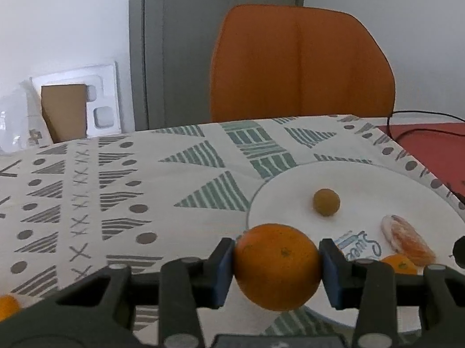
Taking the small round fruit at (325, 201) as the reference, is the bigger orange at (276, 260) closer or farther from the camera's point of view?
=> closer
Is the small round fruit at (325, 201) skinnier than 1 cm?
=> No
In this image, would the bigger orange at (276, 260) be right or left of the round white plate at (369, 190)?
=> left
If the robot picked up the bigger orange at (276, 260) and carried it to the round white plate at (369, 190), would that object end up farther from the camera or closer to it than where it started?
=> farther
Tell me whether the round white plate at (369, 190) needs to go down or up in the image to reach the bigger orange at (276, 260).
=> down
